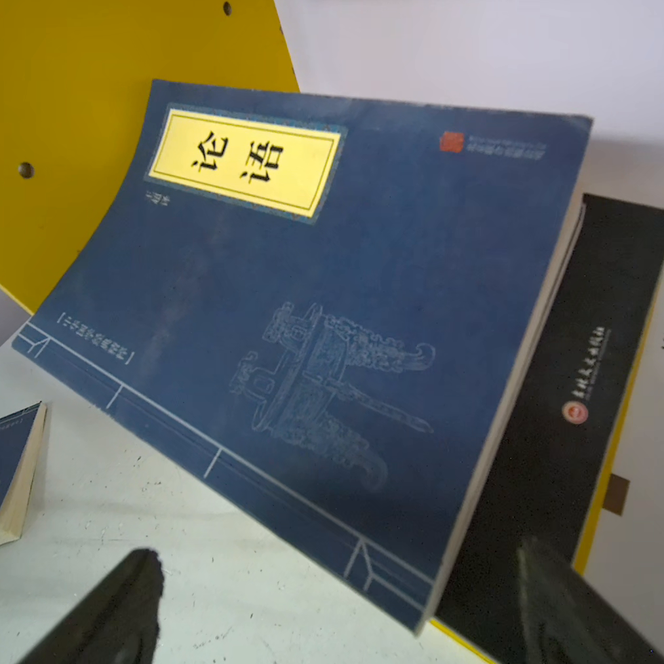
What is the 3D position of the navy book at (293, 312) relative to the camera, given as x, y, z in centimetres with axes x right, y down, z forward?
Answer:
(-1.3, -0.1, 14.2)
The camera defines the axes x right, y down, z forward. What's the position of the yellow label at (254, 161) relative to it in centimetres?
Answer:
(-3.0, -5.5, 17.0)
